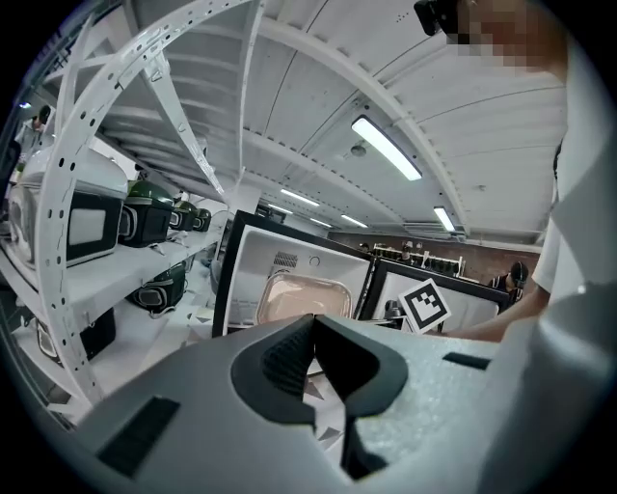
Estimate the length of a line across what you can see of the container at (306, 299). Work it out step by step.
Physical size ≈ 16.4 cm
Edges: (260, 299), (349, 291)
Size in pixels = √((349 − 260)² + (299 − 291)²) = 89 px
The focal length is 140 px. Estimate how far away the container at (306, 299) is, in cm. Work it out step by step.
Depth = focal length × physical size ÷ size in pixels = 140 × 16.4 ÷ 89 = 25.8 cm
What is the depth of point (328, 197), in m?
4.145
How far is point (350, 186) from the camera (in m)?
3.194
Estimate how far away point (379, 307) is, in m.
0.377
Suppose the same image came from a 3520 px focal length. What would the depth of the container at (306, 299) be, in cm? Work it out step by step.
Depth = focal length × physical size ÷ size in pixels = 3520 × 16.4 ÷ 89 = 648.6 cm
